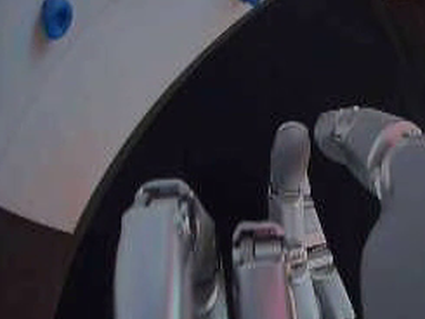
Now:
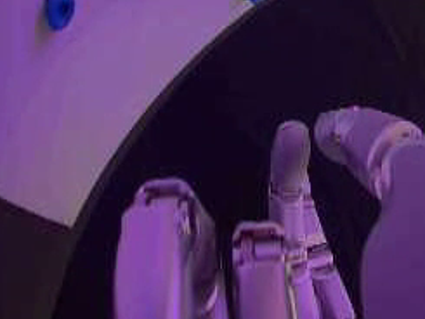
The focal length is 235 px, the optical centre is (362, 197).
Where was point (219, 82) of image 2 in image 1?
[219, 84]
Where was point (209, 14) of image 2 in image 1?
[208, 17]
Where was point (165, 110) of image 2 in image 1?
[165, 112]
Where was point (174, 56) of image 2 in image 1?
[174, 58]
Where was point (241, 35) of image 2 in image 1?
[241, 37]
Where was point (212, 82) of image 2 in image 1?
[212, 84]
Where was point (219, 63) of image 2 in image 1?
[219, 65]
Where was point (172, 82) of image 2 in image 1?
[172, 85]
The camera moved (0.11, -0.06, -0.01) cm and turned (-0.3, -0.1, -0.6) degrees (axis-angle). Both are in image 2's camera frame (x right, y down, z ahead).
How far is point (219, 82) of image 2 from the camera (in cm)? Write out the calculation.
Same point in image 1: (219, 84)
Lens distortion: too large to triangulate
Estimated depth ~ 21.3 cm
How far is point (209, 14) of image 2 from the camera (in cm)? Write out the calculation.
Same point in image 1: (208, 17)
Lens distortion: too large to triangulate
Estimated depth ~ 15.7 cm
